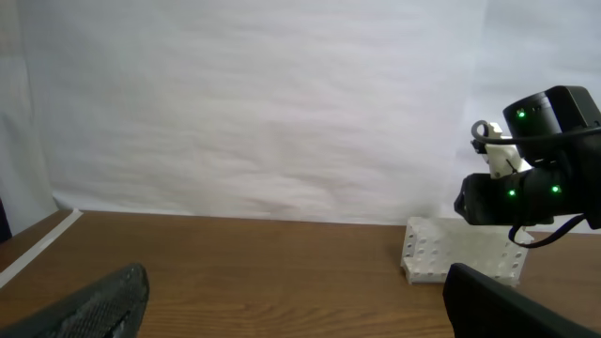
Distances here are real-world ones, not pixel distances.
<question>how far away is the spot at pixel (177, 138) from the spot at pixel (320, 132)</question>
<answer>0.296 m</answer>
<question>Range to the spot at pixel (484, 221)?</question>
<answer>0.370 m</answer>
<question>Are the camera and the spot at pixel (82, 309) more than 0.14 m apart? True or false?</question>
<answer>false</answer>
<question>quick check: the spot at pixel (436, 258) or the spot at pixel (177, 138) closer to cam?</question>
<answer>the spot at pixel (436, 258)</answer>
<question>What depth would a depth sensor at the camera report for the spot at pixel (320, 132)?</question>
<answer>0.615 m</answer>
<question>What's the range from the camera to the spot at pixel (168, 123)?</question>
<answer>0.621 m</answer>
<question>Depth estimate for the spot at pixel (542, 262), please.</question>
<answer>0.560 m</answer>
